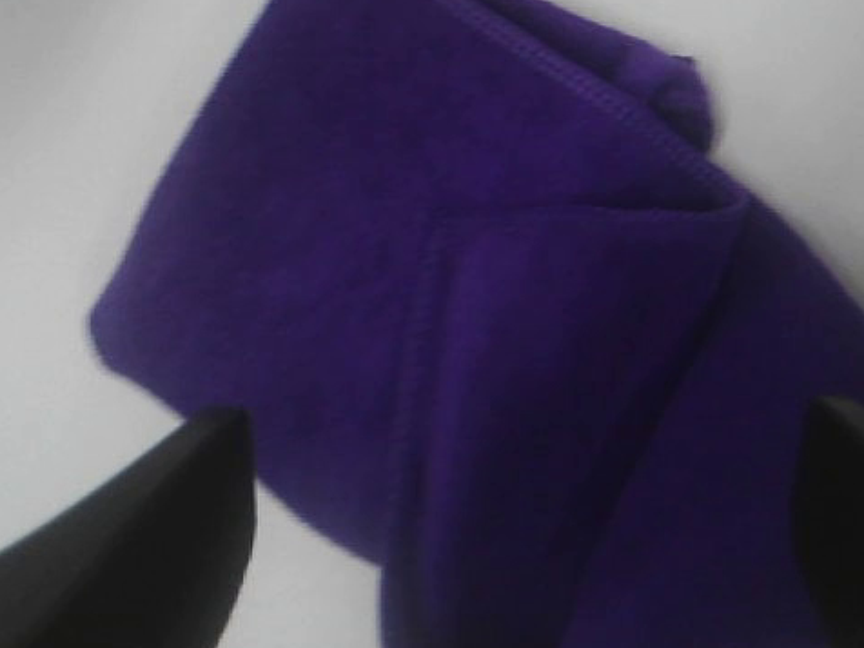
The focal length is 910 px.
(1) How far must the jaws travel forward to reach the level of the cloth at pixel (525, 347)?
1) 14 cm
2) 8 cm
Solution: 2)
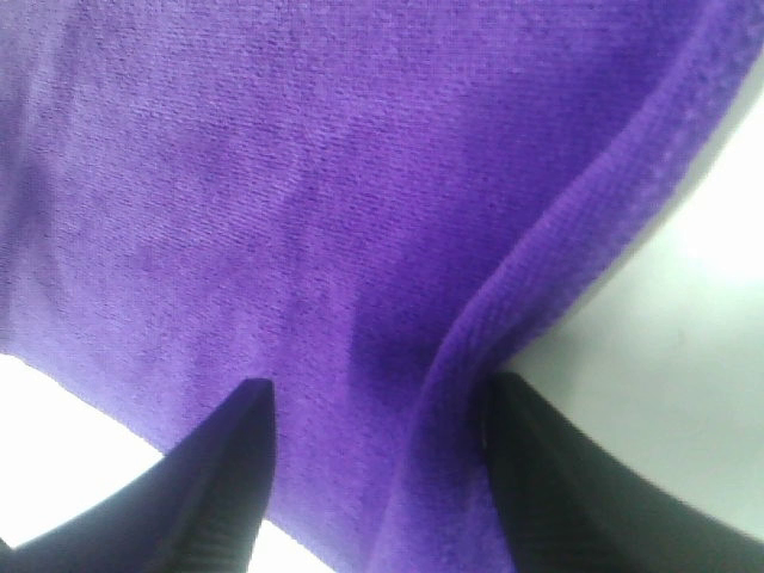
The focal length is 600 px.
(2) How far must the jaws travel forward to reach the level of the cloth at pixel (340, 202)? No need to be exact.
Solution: 3 cm
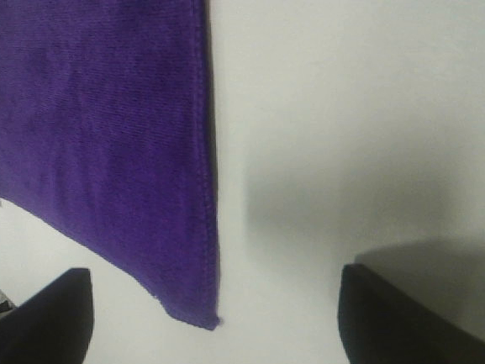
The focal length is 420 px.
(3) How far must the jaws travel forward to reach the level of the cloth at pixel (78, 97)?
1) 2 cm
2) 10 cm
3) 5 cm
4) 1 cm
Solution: 2)
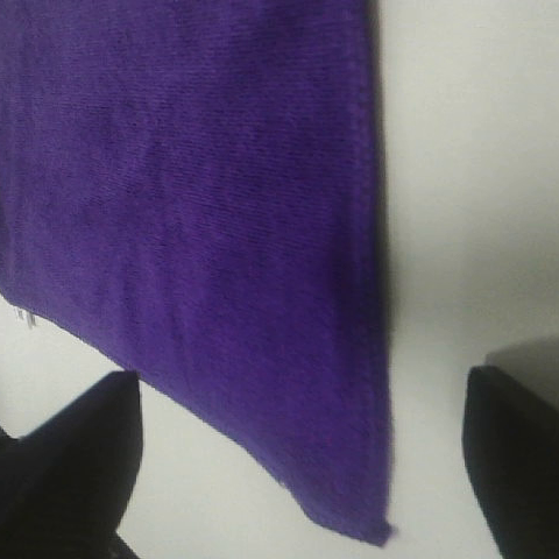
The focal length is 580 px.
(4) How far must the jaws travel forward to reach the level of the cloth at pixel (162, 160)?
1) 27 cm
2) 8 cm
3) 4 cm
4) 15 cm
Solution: 2)
